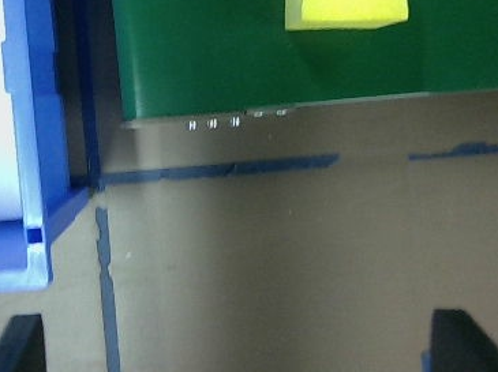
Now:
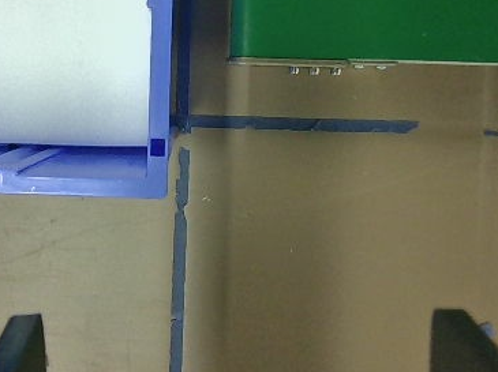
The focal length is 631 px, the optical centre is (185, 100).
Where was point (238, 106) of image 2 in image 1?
[150, 160]
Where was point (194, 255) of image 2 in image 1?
[124, 315]
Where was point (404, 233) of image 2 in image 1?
[335, 270]
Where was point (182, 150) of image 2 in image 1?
[98, 210]
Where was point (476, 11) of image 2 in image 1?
[369, 46]
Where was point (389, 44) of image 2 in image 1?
[283, 90]
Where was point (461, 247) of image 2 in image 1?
[395, 278]
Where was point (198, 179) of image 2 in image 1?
[119, 237]
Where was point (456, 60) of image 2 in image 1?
[353, 99]
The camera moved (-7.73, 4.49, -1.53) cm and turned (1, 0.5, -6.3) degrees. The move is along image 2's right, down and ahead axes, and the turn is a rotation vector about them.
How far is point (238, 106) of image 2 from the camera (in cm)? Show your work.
Same point in image 1: (150, 160)
Lens distortion: small
Without the rotation = (150, 160) rotated by (-1, -0.5, 6.3) degrees = (137, 167)
Shift in x = 137 − 238 = -101 px
Pixels from centre = 137 − 185 = -48 px
Depth = (focal length × move right − pixels from centre × move ahead) / shift = (631 × (-7.73) − (-48) × (-1.53)) / (-101) = (-4877.63 − 73.44) / (-101) = -4951.07 / (-101) = 49.0 cm
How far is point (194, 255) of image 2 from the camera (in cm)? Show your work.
Same point in image 1: (124, 315)
Lens distortion: small
Without the rotation = (124, 315) rotated by (-1, -0.5, 6.3) degrees = (94, 319)
Shift in x = 94 − 194 = -100 px
Pixels from centre = 94 − 185 = -91 px
Depth = (focal length × move right − pixels from centre × move ahead) / shift = (631 × (-7.73) − (-91) × (-1.53)) / (-100) = (-4877.63 − 139.23) / (-100) = -5016.86 / (-100) = 50.2 cm
